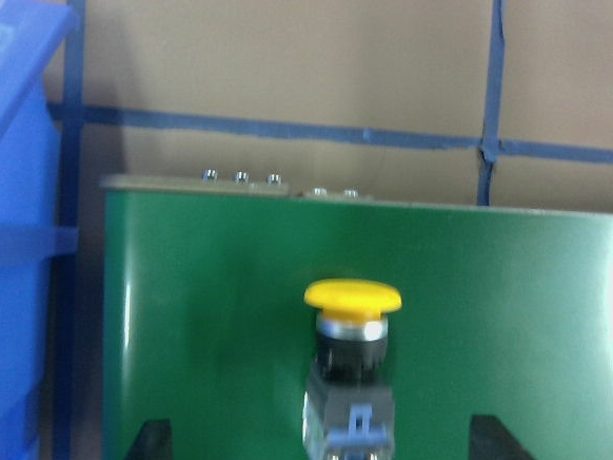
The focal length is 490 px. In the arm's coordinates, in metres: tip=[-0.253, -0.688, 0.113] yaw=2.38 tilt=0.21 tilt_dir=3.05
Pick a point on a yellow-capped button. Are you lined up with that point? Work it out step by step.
Yellow-capped button: pixel (358, 301)
Spot straight below the gripper: (287, 387)
Error right in the image ≈ 0.029 m
Error up in the image ≈ 0.039 m
Image right, in the arm's axes = (cos(yaw), sin(yaw)) = (cos(2.38), sin(2.38)) = (-0.724, 0.690)
Image up, in the arm's axes = (-sin(yaw), cos(yaw)) = (-0.690, -0.724)
Move = error right * image right + error up * image up = 0.029 * (-0.724, 0.690) + 0.039 * (-0.690, -0.724) = (-0.048, -0.008) m
Goal = tip + move = (-0.253, -0.688) + (-0.048, -0.008) = (-0.301, -0.696) m
Length of the move = sqrt((-0.048)^2 + (-0.008)^2) = 0.049 m
Lined up (within 0.02 m)? 0.049 >= 0.02, so no
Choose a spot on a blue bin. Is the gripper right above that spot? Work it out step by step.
Blue bin: pixel (0, 237)
Spot straight below the gripper: (287, 387)
Error right in the image ≈ -0.105 m
Error up in the image ≈ 0.067 m
Image right, in the arm's axes = (cos(yaw), sin(yaw)) = (cos(2.38), sin(2.38)) = (-0.724, 0.690)
Image up, in the arm's axes = (-sin(yaw), cos(yaw)) = (-0.690, -0.724)
Move = error right * image right + error up * image up = -0.105 * (-0.724, 0.690) + 0.067 * (-0.690, -0.724) = (0.030, -0.121) m
Goal = tip + move = (-0.253, -0.688) + (0.030, -0.121) = (-0.223, -0.809) m
Length of the move = sqrt(0.030^2 + (-0.121)^2) = 0.125 m
Lined up (within 0.02 m)? 0.125 >= 0.02, so no
